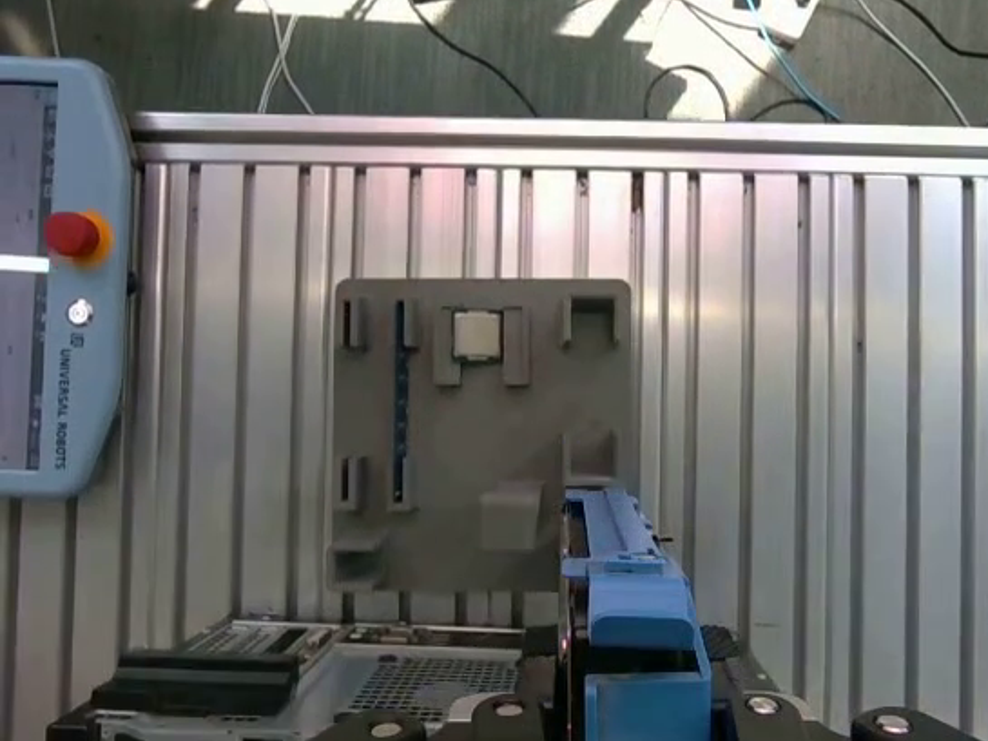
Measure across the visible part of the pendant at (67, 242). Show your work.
Physical size ≈ 29.4 cm
Edge pixels: (67, 60), (67, 497)
Size in pixels = 497 - 60 = 437 px
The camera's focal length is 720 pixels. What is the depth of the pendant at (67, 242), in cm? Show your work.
Depth = focal length * physical size / size in pixels = 720 * 29.4 / 437 = 48.4 cm
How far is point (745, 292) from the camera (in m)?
0.519
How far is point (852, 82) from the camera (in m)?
1.379
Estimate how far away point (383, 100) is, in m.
1.366
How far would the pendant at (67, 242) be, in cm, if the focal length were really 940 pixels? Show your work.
Depth = focal length * physical size / size in pixels = 940 * 29.4 / 437 = 63.2 cm
